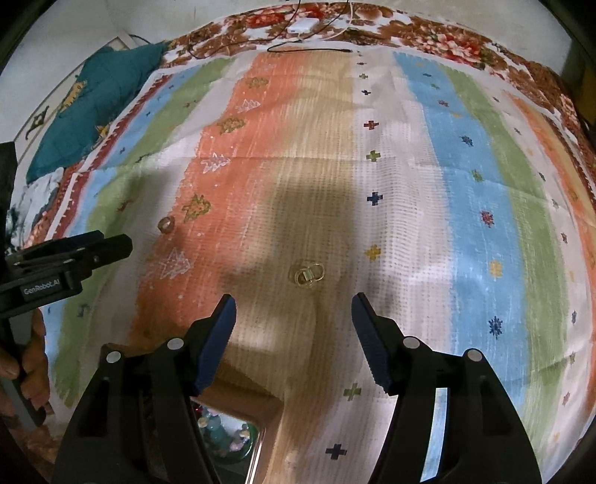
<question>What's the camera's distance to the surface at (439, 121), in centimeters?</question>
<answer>Depth: 25 cm.</answer>
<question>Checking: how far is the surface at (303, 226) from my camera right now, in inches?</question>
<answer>The depth is 8 in.</answer>
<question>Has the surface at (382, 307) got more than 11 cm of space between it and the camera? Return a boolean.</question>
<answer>true</answer>
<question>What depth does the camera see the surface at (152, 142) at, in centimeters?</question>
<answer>It's 32 cm away.</answer>
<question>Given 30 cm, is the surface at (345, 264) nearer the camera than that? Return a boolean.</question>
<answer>true</answer>
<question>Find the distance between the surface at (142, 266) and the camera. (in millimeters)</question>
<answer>Close to 216 mm.</answer>
